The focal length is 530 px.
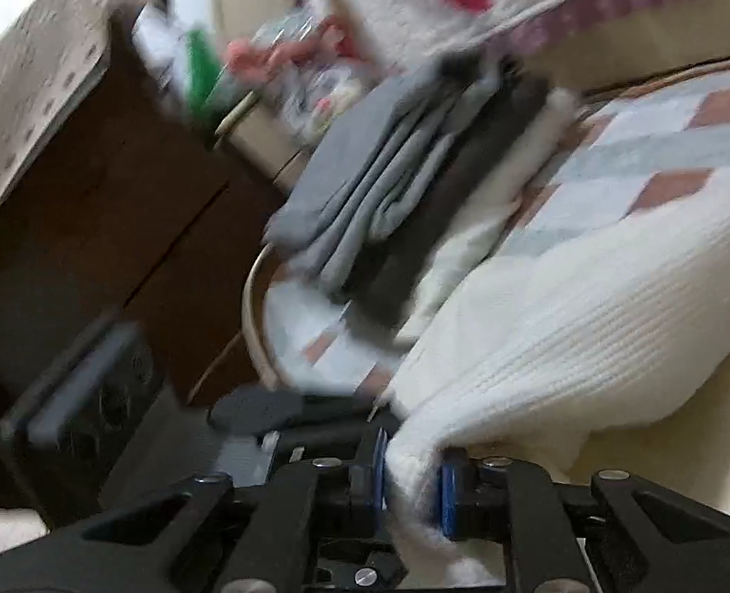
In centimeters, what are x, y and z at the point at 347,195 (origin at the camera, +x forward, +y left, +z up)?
(53.4, 1.8, 10.2)

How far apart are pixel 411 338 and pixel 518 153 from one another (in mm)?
237

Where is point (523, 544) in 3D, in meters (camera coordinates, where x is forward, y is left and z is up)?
(0.066, -0.022, -0.034)

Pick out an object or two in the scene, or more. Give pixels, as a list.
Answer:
- white knit garment (611, 325)

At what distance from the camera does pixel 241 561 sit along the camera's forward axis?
6.4cm

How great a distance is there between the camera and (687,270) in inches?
6.82

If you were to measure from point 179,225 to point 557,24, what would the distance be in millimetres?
646

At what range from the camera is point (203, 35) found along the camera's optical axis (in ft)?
3.333

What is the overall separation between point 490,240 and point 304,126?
0.559 meters

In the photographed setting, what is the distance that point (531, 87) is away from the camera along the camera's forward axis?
0.545m

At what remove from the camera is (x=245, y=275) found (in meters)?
0.885

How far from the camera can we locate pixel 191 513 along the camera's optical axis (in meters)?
0.077

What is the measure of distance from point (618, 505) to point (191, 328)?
871 mm

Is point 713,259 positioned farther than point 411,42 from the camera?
No

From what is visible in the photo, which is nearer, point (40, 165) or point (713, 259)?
point (713, 259)

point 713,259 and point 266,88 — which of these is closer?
point 713,259

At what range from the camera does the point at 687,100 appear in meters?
0.437

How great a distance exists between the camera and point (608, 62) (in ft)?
1.879
